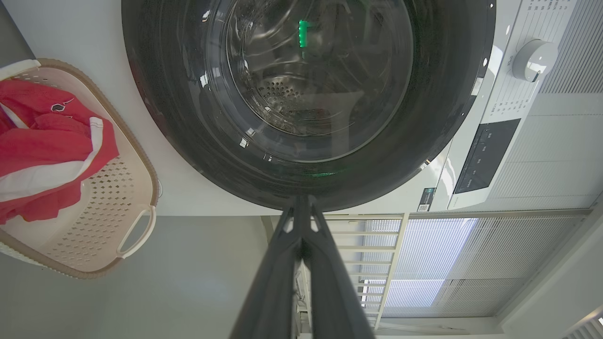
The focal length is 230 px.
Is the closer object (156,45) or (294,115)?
(156,45)

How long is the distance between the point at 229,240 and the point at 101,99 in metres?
0.952

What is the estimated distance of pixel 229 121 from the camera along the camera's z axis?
1.351ft

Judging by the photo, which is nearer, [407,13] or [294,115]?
[407,13]

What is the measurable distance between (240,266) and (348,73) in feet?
4.010

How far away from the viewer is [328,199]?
0.442 m

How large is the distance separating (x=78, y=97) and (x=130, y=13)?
0.161 metres

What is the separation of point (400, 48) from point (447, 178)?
29.7 cm

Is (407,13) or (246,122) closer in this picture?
(407,13)

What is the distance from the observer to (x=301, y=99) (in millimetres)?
415

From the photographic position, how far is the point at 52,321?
385mm

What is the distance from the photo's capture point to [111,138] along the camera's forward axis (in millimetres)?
342

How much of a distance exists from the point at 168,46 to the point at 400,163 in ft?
1.318

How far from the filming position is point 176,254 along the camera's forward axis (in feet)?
2.513

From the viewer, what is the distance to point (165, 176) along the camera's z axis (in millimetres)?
481

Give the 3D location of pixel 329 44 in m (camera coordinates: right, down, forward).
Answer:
(0.041, -0.222, 0.366)

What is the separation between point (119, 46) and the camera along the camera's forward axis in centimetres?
33.8

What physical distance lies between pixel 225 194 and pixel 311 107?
26.3 centimetres

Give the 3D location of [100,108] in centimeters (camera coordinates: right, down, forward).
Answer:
(-33.5, -12.3, 36.4)

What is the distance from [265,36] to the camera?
1.199ft

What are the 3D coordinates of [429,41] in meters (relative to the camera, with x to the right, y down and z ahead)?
(0.174, -0.195, 0.310)
